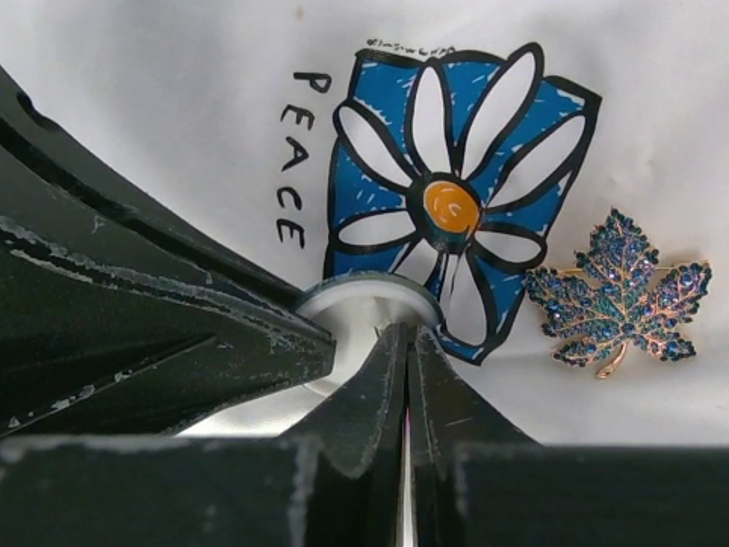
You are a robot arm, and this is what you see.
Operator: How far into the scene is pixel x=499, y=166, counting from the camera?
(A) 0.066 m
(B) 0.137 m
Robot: (B)
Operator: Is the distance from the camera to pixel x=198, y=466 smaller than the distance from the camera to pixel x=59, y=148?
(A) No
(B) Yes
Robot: (B)
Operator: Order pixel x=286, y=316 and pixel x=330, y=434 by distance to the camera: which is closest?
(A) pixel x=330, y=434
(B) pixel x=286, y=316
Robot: (A)
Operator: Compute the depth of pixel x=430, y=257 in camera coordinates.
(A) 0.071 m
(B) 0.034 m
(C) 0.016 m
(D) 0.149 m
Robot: (D)
